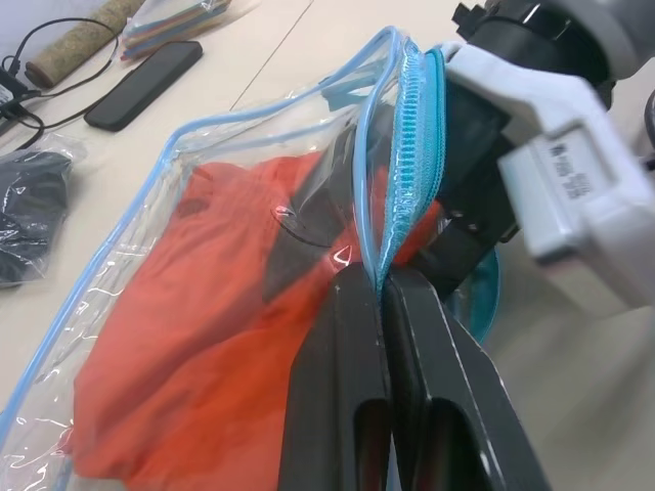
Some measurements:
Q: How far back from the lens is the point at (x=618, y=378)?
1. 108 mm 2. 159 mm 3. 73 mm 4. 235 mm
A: 2.
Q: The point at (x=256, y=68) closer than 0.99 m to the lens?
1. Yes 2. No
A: 1.
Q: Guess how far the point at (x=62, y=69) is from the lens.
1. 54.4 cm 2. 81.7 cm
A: 1.
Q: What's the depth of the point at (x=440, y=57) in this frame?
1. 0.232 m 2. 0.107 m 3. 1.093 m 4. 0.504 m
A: 2.
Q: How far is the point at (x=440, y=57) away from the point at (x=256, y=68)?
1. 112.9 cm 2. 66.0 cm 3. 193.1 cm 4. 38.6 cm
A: 4.
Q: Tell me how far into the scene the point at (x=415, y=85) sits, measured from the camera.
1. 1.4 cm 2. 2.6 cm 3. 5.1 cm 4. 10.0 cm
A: 4.
